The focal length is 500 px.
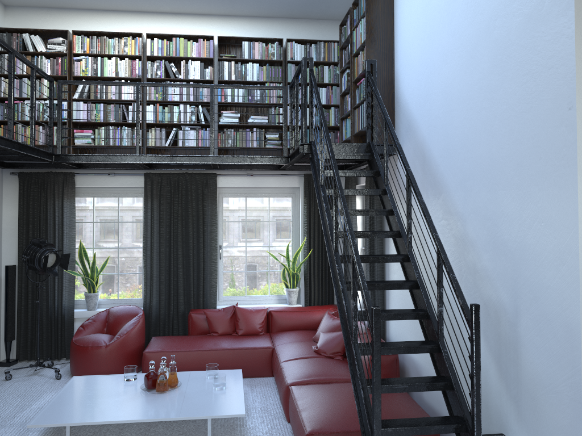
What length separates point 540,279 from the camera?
8.71 ft

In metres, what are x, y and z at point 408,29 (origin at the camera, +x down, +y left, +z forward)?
(-1.54, -1.07, 4.61)

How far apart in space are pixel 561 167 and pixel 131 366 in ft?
13.9

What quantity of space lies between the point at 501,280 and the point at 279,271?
4.19m

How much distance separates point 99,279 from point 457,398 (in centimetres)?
511

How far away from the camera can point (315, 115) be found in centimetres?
666

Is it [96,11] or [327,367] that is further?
[96,11]

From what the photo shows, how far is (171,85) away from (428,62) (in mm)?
2999

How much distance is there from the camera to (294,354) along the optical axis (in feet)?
17.2

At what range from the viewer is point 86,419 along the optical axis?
3955 millimetres

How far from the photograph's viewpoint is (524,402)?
2.80 m

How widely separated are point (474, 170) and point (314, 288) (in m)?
3.79

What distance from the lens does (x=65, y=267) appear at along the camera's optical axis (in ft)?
19.0

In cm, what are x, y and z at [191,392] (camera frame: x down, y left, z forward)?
(176, 90, 455)

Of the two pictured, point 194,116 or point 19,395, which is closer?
point 19,395

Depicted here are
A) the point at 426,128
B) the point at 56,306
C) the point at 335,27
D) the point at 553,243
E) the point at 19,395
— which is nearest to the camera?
the point at 553,243

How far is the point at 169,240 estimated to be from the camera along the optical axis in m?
6.56

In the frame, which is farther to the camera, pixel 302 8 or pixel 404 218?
pixel 302 8

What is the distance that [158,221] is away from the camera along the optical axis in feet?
21.5

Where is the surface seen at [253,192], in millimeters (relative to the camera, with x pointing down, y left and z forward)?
(-70, 512, 6922)

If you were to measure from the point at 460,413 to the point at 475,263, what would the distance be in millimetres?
954

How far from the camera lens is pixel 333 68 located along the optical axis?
22.0 feet

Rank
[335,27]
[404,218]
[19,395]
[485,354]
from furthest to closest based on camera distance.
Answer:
[335,27]
[19,395]
[404,218]
[485,354]
